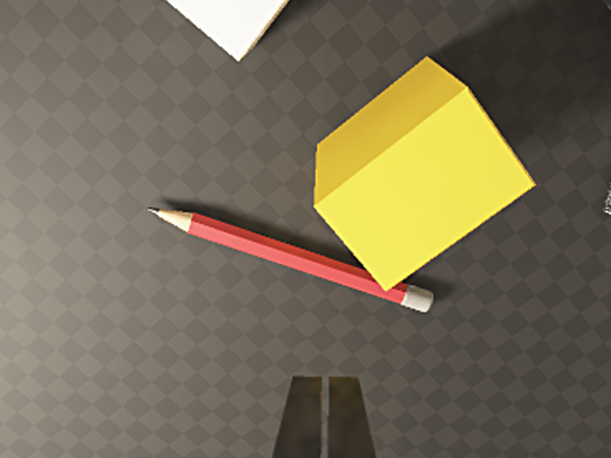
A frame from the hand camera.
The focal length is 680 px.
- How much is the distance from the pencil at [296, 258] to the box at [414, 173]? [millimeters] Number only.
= 114
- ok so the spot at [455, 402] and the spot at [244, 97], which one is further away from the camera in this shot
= spot at [455, 402]
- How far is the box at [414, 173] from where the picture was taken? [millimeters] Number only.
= 223
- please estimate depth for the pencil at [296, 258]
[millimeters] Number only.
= 325
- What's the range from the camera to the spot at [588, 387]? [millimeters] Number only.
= 356
